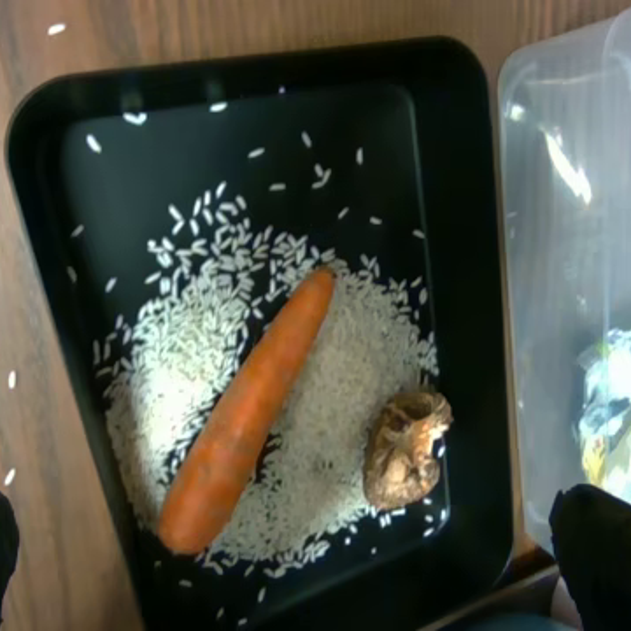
(1) Compared with the spot now at the image centre, does the carrot slip out of the picture later or earlier when the camera turns left? Answer in JSON.
Solution: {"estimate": "later"}
(2) With the gripper at the image centre, which of its sides is more likely to bump the carrot, left or right? Answer in JSON.
Solution: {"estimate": "left"}
